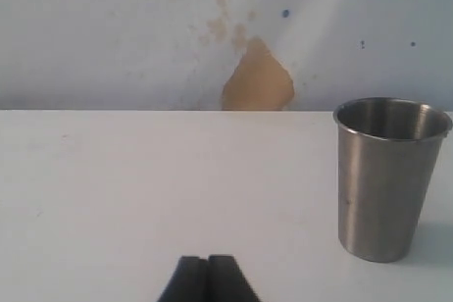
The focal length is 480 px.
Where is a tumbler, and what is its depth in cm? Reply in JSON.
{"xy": [390, 179], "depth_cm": 37.0}
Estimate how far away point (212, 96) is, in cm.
76.7
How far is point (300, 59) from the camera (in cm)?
72.3
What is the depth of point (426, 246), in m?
0.432
